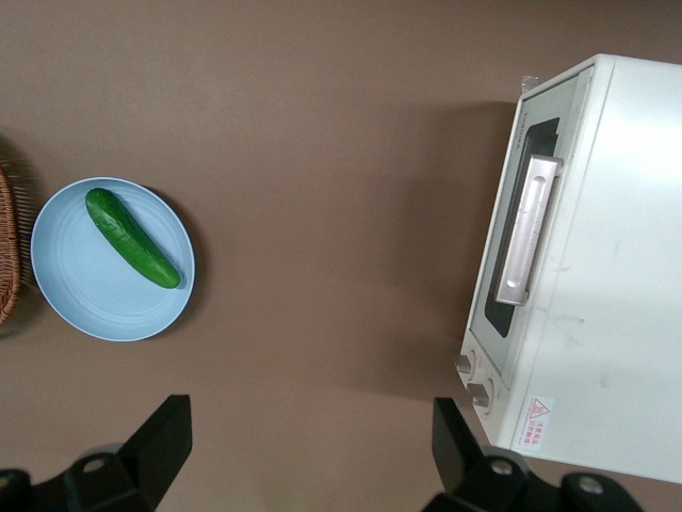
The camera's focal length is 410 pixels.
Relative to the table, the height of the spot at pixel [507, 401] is 8.4 inches.
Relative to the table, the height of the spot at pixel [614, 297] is 8.4 inches.
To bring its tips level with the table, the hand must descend 16.5 inches.
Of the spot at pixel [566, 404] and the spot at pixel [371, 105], the spot at pixel [371, 105] is lower.
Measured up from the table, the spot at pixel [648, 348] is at 8.5 inches.
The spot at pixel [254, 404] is 0.0 inches above the table.
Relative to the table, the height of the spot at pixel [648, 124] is 8.3 inches.
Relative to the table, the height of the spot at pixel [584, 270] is 8.4 inches.
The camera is 22.1 inches above the table.
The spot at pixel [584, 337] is 8.5 inches above the table.
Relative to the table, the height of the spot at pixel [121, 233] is 1.8 inches.
